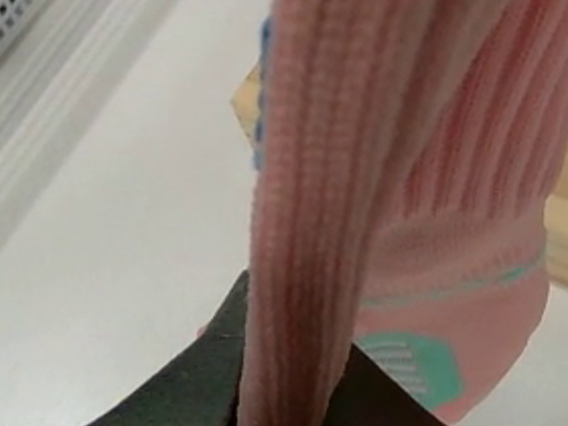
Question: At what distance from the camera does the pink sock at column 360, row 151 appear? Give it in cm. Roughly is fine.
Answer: 7

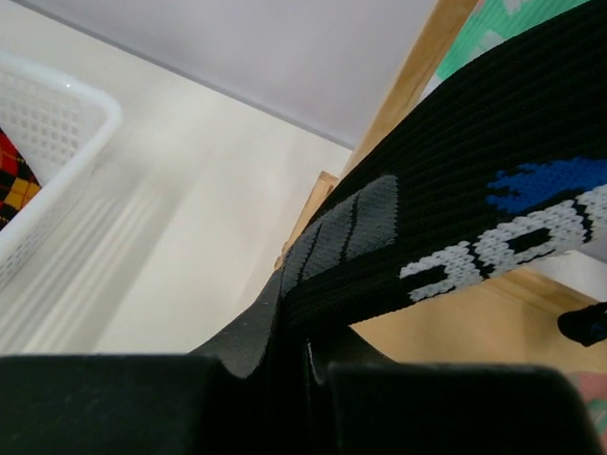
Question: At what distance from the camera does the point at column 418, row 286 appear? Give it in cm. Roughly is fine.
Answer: 8

